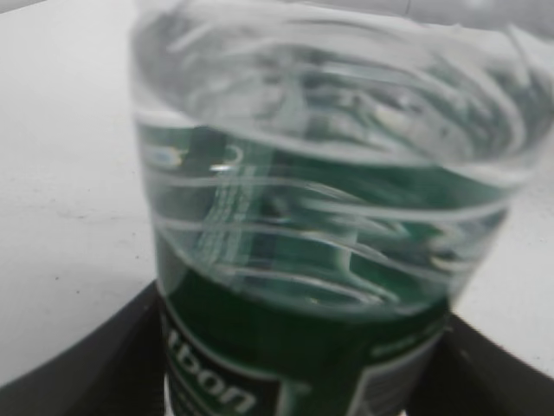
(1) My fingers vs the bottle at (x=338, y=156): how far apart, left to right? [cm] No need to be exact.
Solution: About 3 cm right, I think.
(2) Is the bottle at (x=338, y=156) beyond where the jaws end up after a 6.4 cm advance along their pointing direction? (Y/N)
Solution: Y.
